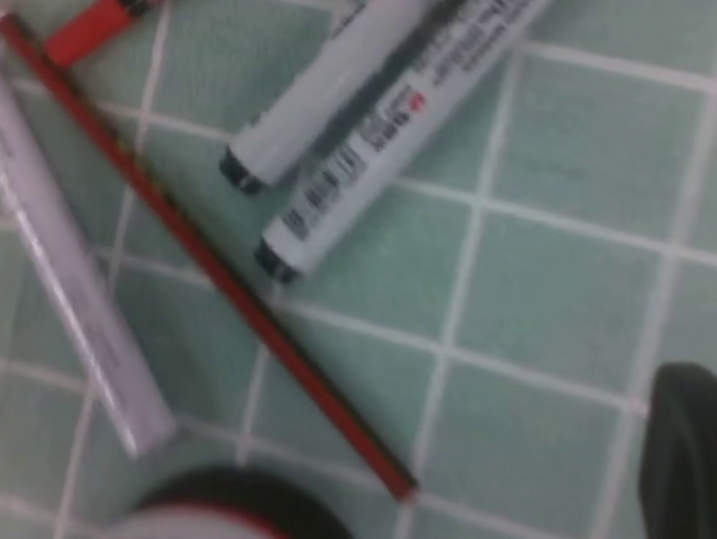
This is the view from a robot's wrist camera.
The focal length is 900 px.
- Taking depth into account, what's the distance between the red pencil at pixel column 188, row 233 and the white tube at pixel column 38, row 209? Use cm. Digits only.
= 4.1
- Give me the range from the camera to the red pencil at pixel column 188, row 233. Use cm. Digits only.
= 24.9
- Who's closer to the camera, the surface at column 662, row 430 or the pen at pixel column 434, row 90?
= surface at column 662, row 430
